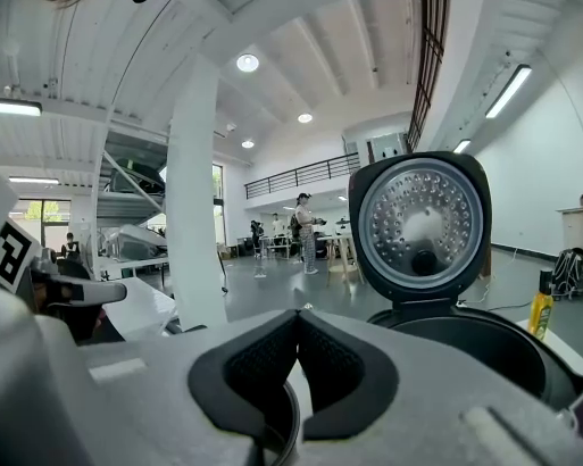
Query: Is the spot at pixel <333, 154> or is the lid @ <421, 222> the farther one from the camera?
Result: the spot at pixel <333, 154>
Query: Estimate the camera's range to the spot at pixel <265, 340>.
Result: approx. 0.08 m
Query: At what distance from the camera does the spot at pixel <302, 130> appear?
Result: approx. 6.17 m
